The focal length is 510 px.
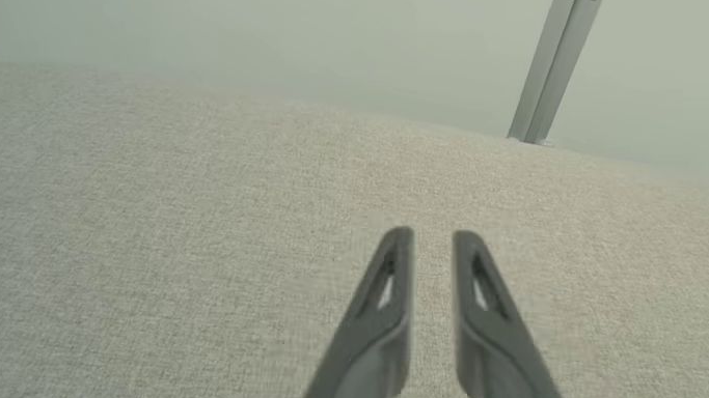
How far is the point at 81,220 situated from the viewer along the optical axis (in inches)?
10.55

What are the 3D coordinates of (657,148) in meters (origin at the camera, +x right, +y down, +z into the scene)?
(0.478, -0.080, 0.757)

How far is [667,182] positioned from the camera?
1.388 feet

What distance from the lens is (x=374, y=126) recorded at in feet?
1.380

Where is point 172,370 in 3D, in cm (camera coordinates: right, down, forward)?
(-7.1, 6.8, 20.5)

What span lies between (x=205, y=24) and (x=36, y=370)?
1.834ft

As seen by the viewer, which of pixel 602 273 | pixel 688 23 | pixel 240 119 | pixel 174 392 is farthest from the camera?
pixel 688 23

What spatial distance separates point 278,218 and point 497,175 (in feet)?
0.578

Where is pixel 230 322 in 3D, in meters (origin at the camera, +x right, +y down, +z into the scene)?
(-0.053, 0.054, 0.227)

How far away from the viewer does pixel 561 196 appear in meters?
0.364

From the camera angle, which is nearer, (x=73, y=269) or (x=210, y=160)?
(x=73, y=269)

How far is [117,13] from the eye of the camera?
2.183ft

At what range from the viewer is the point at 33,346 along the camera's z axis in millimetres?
207

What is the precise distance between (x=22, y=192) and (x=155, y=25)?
0.456 meters

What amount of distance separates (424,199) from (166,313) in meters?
0.170

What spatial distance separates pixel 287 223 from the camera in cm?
28.8

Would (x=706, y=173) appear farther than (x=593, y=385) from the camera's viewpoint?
Yes

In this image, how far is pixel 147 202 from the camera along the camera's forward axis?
0.939 ft

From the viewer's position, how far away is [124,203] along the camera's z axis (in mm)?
283

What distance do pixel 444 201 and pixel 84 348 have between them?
0.214 metres

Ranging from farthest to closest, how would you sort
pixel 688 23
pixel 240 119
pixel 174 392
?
1. pixel 688 23
2. pixel 240 119
3. pixel 174 392

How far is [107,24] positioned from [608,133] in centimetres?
70.7

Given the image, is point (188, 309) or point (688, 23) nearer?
point (188, 309)
